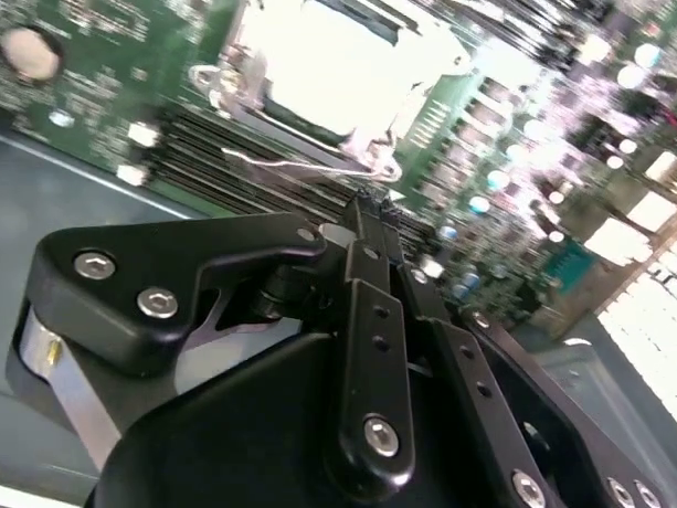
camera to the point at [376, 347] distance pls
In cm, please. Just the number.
8.1
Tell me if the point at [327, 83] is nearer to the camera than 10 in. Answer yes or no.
Yes
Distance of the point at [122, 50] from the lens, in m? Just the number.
0.183
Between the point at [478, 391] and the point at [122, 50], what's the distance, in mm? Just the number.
191
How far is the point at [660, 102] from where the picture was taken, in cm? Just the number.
17.9
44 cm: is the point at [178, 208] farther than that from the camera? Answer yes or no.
No
